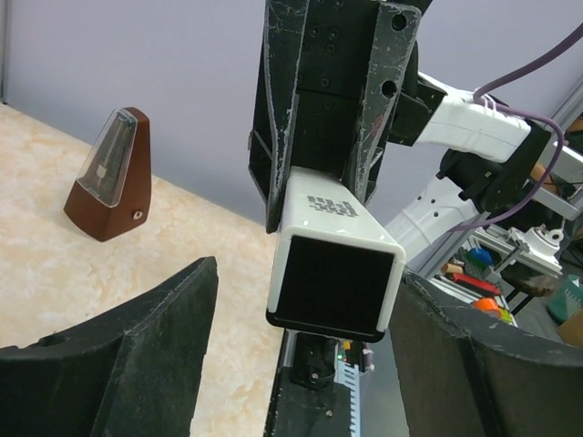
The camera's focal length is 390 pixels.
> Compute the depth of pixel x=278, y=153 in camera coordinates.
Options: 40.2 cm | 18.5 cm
18.5 cm
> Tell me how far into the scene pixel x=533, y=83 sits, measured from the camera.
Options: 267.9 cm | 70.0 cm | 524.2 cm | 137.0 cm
70.0 cm
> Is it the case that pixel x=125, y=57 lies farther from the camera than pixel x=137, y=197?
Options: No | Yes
Yes
